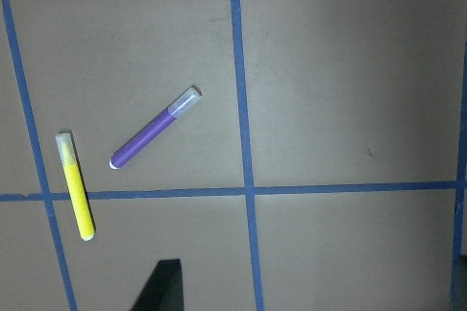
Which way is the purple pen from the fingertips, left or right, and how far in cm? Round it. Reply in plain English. Probably 14 cm to the left.
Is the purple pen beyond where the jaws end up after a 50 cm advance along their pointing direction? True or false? False.
